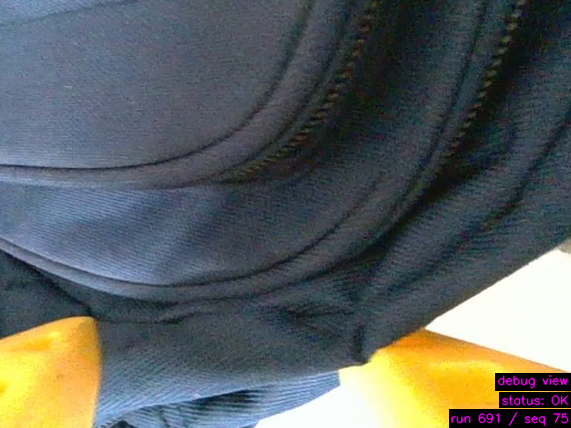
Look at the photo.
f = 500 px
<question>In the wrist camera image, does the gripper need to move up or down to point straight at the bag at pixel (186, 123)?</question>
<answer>Up, in the image.</answer>
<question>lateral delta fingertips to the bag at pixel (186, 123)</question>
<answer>0.006 meters to the left, approximately.</answer>
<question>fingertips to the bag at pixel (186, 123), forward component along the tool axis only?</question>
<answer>0.010 meters from the fingertips.</answer>
